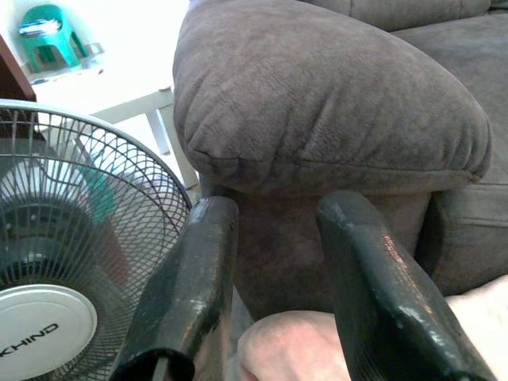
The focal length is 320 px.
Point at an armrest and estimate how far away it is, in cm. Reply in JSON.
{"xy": [207, 253], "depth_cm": 6.4}
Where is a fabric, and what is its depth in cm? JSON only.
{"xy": [300, 101], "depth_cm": 20.9}
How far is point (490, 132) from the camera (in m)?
0.259
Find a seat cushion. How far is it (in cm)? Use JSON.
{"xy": [463, 248], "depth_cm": 34.7}
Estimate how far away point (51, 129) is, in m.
0.283
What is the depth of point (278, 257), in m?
0.339
